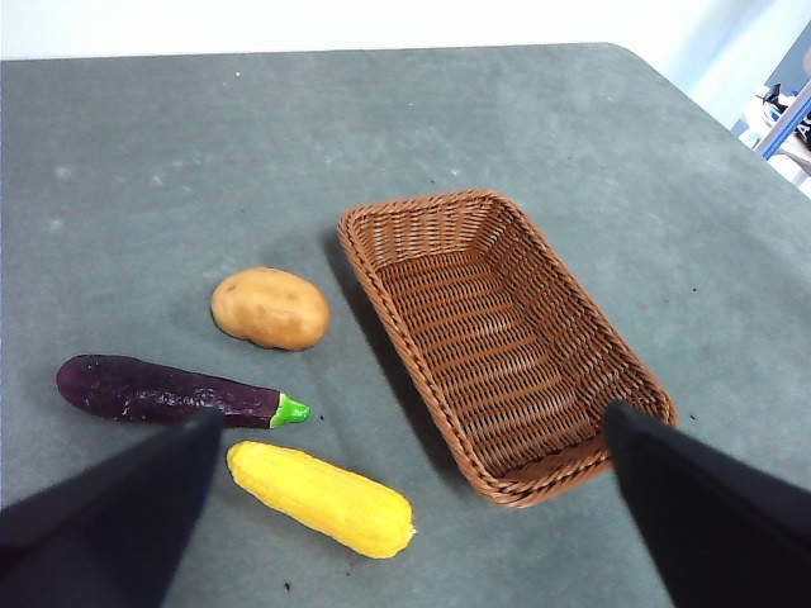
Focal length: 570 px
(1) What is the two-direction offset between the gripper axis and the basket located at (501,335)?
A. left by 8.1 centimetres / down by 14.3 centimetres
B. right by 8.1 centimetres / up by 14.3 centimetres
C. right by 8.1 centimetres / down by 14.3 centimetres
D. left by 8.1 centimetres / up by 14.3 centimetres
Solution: C.
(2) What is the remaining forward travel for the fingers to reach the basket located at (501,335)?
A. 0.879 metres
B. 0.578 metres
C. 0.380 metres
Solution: C.
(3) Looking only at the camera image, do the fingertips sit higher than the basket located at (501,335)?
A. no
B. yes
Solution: A.
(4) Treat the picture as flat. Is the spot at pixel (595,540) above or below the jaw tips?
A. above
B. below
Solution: B.
